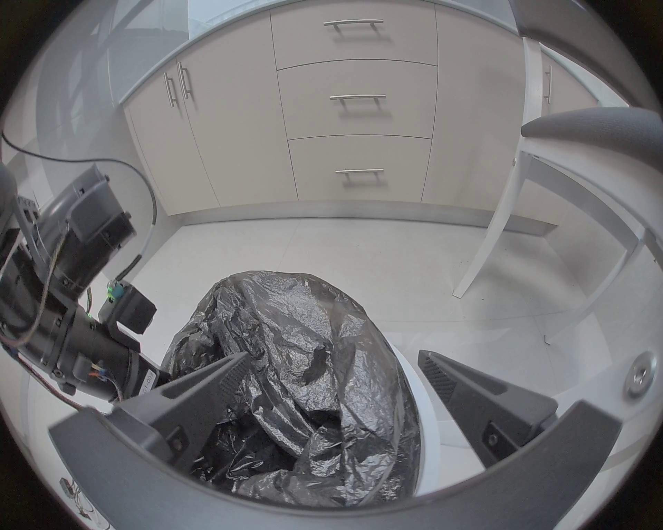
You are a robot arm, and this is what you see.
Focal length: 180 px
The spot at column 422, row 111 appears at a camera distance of 14.7 inches.
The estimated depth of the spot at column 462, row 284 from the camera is 15.5 inches.
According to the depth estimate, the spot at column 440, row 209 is 25.3 inches from the camera.
